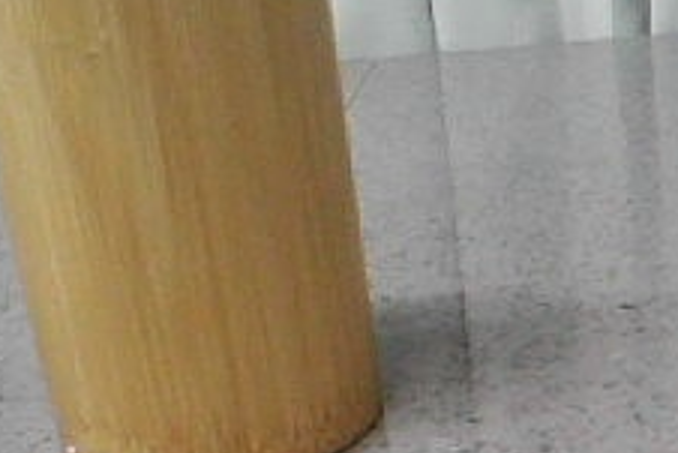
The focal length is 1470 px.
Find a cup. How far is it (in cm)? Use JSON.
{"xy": [142, 10], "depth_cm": 29.7}
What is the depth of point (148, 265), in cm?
31.9
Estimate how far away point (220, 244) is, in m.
0.320
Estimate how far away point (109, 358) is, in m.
0.331
